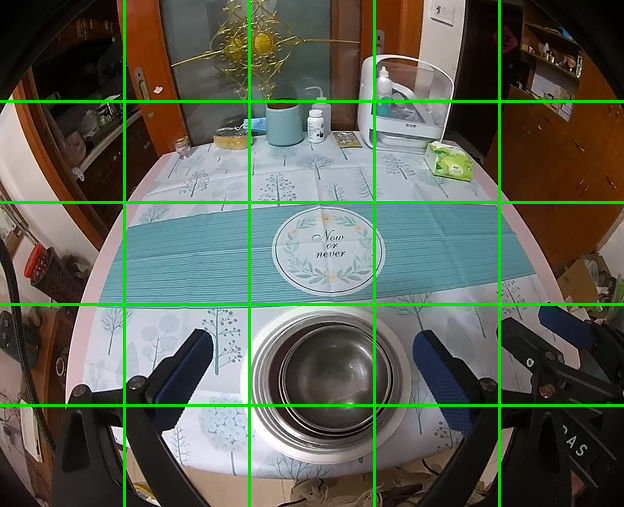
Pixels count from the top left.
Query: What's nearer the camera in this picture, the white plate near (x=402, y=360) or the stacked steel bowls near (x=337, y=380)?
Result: The stacked steel bowls.
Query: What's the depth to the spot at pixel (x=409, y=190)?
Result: 0.528 meters.
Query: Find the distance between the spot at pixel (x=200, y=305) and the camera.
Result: 0.364 meters.
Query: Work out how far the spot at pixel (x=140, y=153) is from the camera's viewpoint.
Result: 1.391 meters.
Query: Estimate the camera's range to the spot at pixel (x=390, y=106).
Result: 0.535 meters.
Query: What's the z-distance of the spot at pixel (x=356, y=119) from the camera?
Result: 0.743 meters.
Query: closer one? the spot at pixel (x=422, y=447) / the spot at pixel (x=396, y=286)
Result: The spot at pixel (x=422, y=447).
